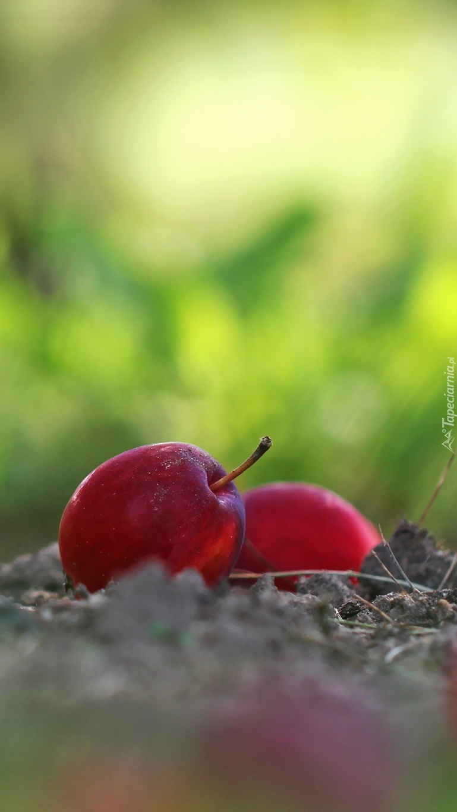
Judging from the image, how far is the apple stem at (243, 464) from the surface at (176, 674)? About 11.3 centimeters
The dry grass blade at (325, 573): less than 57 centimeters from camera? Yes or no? Yes
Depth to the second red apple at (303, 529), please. About 37.8 centimeters
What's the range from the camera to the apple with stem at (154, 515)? About 31.4 centimeters
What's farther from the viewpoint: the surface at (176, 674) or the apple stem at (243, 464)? The apple stem at (243, 464)
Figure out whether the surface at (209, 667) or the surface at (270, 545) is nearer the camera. The surface at (209, 667)
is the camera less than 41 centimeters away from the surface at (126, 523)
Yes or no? Yes
